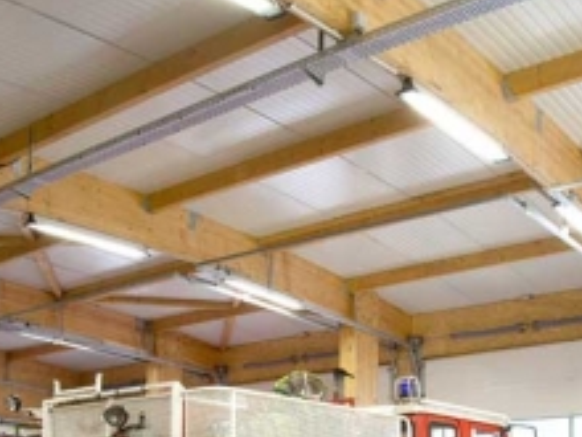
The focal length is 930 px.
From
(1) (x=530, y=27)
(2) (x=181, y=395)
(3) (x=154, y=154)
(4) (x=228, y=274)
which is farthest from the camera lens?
(4) (x=228, y=274)

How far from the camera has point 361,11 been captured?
674cm

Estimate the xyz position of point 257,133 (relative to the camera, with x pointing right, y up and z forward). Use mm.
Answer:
(-331, 853, 9851)

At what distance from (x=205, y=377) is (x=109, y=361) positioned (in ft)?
7.15

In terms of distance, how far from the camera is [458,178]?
35.3 ft

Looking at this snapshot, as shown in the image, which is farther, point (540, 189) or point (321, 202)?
point (321, 202)

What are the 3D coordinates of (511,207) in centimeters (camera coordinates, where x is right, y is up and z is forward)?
(278, 12, 1164)

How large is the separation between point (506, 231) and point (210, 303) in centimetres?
589

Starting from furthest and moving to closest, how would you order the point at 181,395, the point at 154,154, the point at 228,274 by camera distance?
the point at 228,274 > the point at 154,154 > the point at 181,395

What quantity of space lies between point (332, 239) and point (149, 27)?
567 centimetres

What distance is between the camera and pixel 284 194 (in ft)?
37.4

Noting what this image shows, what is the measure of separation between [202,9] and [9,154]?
3.27m

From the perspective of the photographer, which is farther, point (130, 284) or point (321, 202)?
point (130, 284)

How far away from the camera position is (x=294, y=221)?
12.3 metres

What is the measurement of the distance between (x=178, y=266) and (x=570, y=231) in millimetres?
5154

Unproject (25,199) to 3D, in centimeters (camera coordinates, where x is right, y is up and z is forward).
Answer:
(-280, 17, 1010)

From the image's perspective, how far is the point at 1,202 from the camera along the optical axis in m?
9.76

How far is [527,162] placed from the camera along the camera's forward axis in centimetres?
872

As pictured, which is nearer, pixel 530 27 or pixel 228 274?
pixel 530 27

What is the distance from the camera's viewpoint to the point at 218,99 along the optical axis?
767cm

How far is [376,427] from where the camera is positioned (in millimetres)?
8075

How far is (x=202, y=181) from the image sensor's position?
36.1ft

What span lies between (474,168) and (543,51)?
236 centimetres
